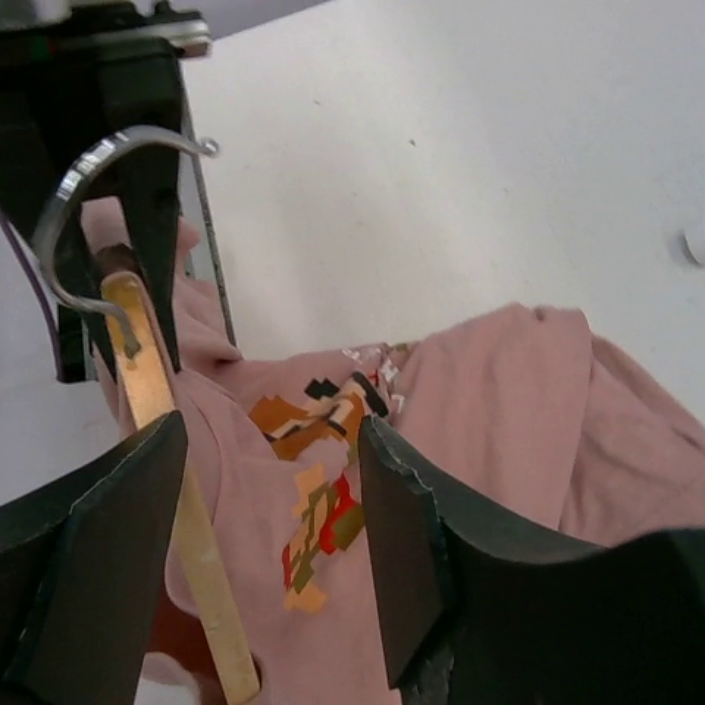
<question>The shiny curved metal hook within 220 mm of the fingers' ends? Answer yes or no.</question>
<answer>yes</answer>
